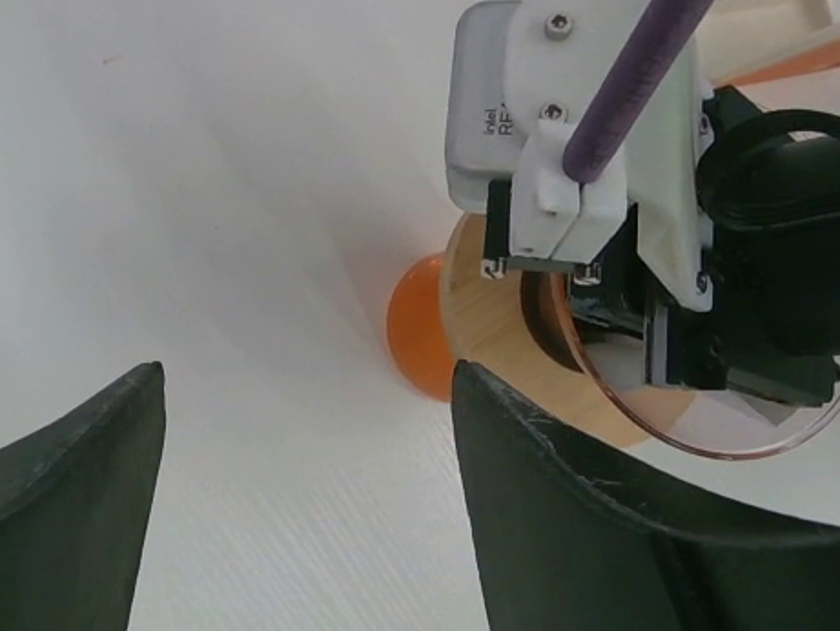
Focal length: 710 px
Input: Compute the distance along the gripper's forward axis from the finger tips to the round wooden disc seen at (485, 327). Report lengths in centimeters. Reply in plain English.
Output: Along where the gripper points, the separation between its tips and the round wooden disc seen at (485, 327) is 8.2 centimeters.
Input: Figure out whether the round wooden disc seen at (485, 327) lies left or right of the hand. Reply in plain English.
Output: Aligning the TCP with the round wooden disc seen at (485, 327) requires a shift to the right.
